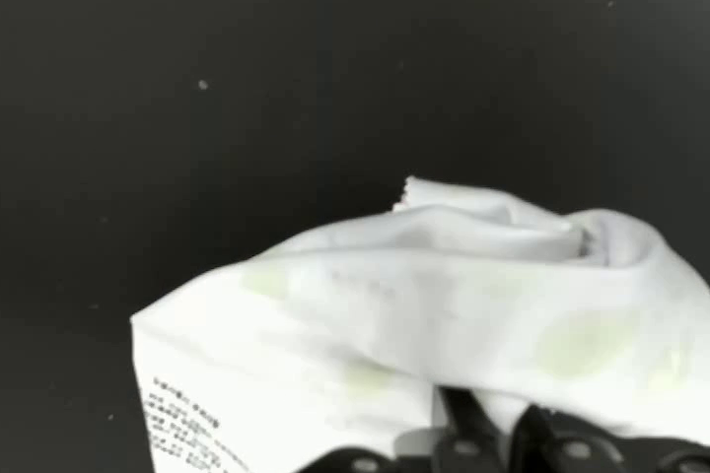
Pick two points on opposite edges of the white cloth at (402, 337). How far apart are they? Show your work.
True size ≈ 14.1 cm
Edges: (137, 377), (709, 291)
Size in the image = √((709 - 137)² + (377 - 291)²) = 578 px
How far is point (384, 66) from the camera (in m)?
0.197
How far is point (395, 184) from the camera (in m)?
0.209
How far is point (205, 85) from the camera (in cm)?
20.5
